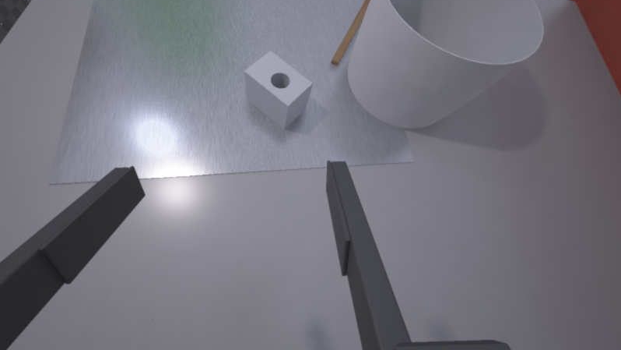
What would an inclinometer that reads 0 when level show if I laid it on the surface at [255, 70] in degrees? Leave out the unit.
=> 0
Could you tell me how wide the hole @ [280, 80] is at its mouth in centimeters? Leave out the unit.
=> 2.1
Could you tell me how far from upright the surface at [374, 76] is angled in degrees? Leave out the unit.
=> 3
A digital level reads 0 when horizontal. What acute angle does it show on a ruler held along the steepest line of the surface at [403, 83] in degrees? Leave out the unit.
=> 88
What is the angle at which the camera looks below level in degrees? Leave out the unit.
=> 68
